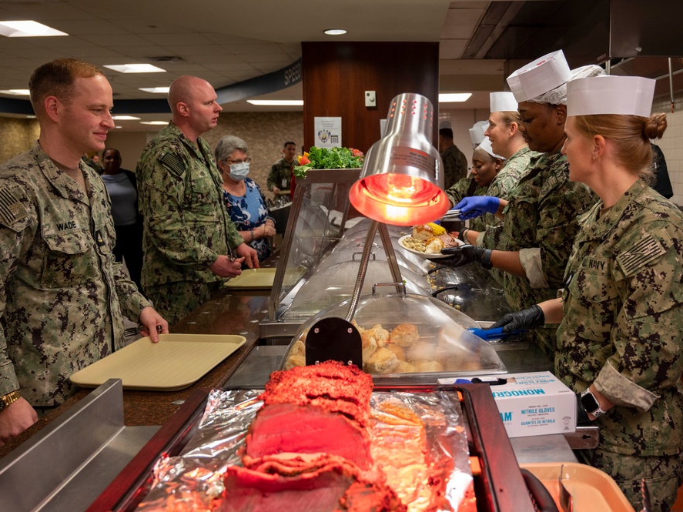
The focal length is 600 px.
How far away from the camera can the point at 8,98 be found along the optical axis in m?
13.8

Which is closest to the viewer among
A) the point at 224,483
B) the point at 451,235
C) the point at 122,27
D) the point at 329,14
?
the point at 224,483

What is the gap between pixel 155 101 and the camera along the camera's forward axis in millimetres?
14448

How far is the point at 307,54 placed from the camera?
6.46 m

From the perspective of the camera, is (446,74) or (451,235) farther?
(446,74)

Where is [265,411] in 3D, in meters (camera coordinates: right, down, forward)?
(-0.12, 0.25, 0.97)

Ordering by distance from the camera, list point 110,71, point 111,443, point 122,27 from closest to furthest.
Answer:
point 111,443
point 122,27
point 110,71

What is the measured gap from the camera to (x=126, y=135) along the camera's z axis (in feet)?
69.1

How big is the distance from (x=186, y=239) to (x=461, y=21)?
4.89 metres

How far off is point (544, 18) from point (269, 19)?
2878 millimetres

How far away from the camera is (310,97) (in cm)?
650

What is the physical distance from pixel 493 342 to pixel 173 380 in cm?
102

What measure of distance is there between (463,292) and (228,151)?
7.86ft

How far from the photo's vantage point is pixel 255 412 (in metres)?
1.15

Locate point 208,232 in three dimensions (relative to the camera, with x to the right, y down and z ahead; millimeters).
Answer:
(-727, -126, 3229)

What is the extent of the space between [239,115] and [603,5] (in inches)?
512

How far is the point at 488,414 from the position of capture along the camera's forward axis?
105 cm

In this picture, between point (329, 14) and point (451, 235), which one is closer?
point (451, 235)

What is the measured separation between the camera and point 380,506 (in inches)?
31.2

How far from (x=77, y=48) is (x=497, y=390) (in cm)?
825

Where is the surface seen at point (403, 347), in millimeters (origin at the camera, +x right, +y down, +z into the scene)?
(166, 245, 1598)

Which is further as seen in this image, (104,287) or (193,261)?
(193,261)

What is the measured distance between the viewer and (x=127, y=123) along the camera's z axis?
17732 mm
